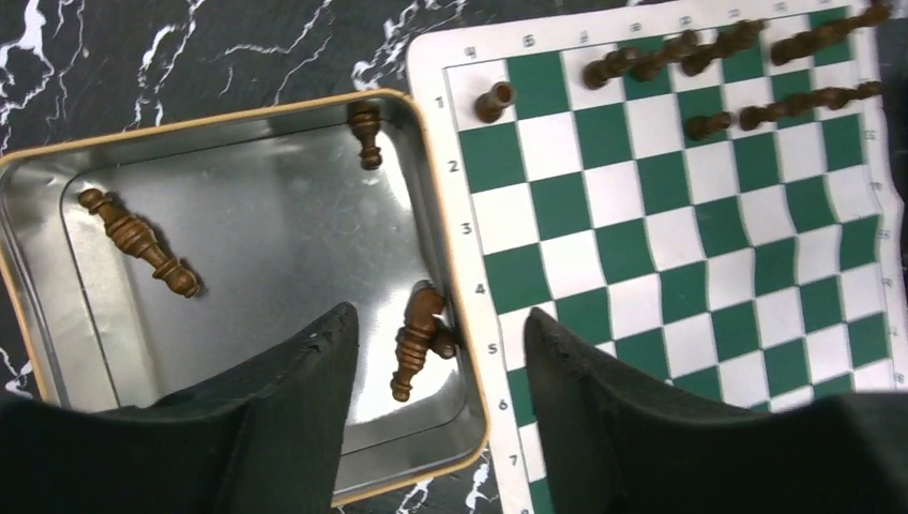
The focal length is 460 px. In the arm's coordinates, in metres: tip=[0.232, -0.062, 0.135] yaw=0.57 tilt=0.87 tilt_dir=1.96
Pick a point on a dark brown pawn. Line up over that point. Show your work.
Dark brown pawn: pixel (493, 101)
Going straight down, the gripper lands at: (396, 287)
Offset right in the picture ≈ 0.047 m
Offset up in the picture ≈ 0.099 m
Picture right, in the arm's axes = (cos(yaw), sin(yaw)) = (cos(0.57), sin(0.57)) = (0.842, 0.540)
Picture up, in the arm's axes = (-sin(yaw), cos(yaw)) = (-0.540, 0.842)
Move = offset right · picture right + offset up · picture up = 0.047 · (0.842, 0.540) + 0.099 · (-0.540, 0.842) = (-0.014, 0.109) m
Target = tip + move = (0.232, -0.062) + (-0.014, 0.109) = (0.218, 0.047) m
Distance to move = √((-0.014)² + 0.109²) = 0.110 m
Lined up already (within 0.02 m)? 0.110 ≥ 0.02, so no
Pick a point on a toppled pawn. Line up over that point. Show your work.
Toppled pawn: pixel (606, 69)
Going straight down, the gripper lands at: (396, 287)
Offset right in the picture ≈ 0.117 m
Offset up in the picture ≈ 0.125 m
Picture right, in the arm's axes = (cos(yaw), sin(yaw)) = (cos(0.57), sin(0.57)) = (0.842, 0.540)
Picture up, in the arm's axes = (-sin(yaw), cos(yaw)) = (-0.540, 0.842)
Move = offset right · picture right + offset up · picture up = 0.117 · (0.842, 0.540) + 0.125 · (-0.540, 0.842) = (0.031, 0.168) m
Target = tip + move = (0.232, -0.062) + (0.031, 0.168) = (0.263, 0.106) m
Distance to move = √(0.031² + 0.168²) = 0.171 m
Lined up already (within 0.02 m)? 0.171 ≥ 0.02, so no
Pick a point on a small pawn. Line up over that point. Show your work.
Small pawn: pixel (755, 115)
Going straight down, the gripper lands at: (396, 287)
Offset right in the picture ≈ 0.234 m
Offset up in the picture ≈ 0.111 m
Picture right, in the arm's axes = (cos(yaw), sin(yaw)) = (cos(0.57), sin(0.57)) = (0.842, 0.540)
Picture up, in the arm's axes = (-sin(yaw), cos(yaw)) = (-0.540, 0.842)
Move = offset right · picture right + offset up · picture up = 0.234 · (0.842, 0.540) + 0.111 · (-0.540, 0.842) = (0.137, 0.220) m
Target = tip + move = (0.232, -0.062) + (0.137, 0.220) = (0.369, 0.158) m
Distance to move = √(0.137² + 0.220²) = 0.259 m
Lined up already (within 0.02 m)? 0.259 ≥ 0.02, so no
